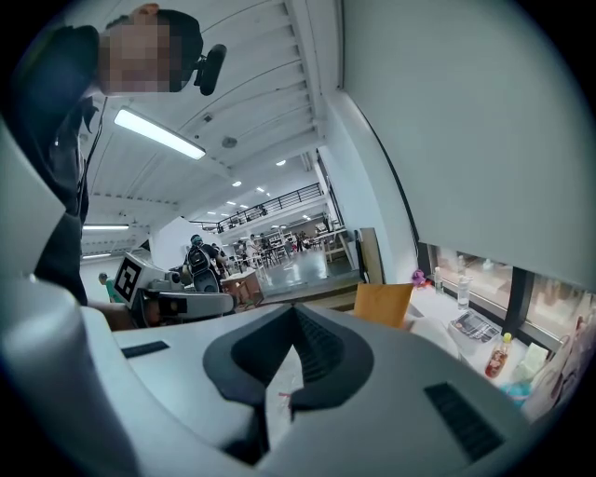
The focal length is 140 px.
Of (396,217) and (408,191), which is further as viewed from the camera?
(396,217)

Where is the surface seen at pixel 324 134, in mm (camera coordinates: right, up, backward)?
(499, 1777, -2126)

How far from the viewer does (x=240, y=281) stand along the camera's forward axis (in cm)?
237.9

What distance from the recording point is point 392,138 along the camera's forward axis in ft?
2.80

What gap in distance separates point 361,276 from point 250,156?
9.909 feet

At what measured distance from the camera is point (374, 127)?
3.332 ft

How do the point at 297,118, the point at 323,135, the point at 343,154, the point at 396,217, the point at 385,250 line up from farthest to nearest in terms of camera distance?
the point at 323,135 > the point at 297,118 > the point at 343,154 > the point at 385,250 > the point at 396,217

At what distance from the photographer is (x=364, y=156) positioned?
3.708 ft

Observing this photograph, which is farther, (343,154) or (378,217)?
(343,154)

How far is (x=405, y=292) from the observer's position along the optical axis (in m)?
0.70

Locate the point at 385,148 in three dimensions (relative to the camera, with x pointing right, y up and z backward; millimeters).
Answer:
(817, 802, -1040)

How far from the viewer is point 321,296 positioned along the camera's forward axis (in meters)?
2.15

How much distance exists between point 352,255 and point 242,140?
8.971ft

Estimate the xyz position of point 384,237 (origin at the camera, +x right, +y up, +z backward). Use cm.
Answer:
(83.8, -1.1, -120.9)

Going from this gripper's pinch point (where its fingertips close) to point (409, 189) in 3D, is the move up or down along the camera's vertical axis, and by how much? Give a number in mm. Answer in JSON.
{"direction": "up", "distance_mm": 433}

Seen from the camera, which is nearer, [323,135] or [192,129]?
[192,129]

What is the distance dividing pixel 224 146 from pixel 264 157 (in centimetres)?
105.4

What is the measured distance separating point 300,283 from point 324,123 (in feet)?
9.26

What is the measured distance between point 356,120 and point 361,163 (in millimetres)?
493

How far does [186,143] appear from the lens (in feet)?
4.04

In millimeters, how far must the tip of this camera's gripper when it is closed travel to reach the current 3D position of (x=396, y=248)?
1357

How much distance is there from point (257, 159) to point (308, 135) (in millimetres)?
1082

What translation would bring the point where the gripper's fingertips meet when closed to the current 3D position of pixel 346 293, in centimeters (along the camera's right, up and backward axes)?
(80.2, -84.1, -193.2)

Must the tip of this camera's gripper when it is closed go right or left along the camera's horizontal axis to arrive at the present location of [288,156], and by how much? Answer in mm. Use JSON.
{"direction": "left", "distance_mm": 142}

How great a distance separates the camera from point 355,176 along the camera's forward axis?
1.49 metres

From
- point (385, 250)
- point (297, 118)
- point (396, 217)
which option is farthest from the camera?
point (297, 118)

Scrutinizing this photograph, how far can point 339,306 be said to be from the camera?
1.76 meters
